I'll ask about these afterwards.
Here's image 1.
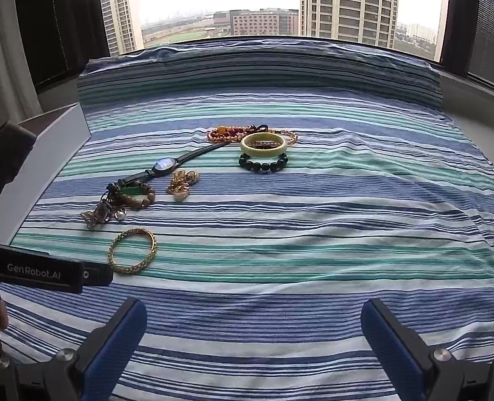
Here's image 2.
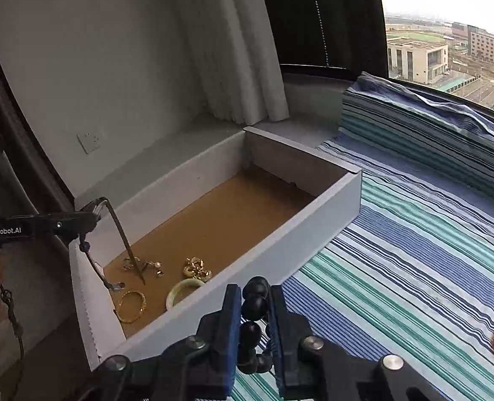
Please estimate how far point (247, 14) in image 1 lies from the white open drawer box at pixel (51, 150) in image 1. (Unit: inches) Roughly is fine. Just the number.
29
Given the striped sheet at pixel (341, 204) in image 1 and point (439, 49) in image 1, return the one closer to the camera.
striped sheet at pixel (341, 204) in image 1
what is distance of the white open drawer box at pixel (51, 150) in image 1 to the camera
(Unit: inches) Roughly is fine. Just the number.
17
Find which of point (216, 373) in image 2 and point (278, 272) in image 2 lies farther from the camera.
point (278, 272) in image 2
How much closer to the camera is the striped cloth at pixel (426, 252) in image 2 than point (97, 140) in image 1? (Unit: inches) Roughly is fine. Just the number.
8
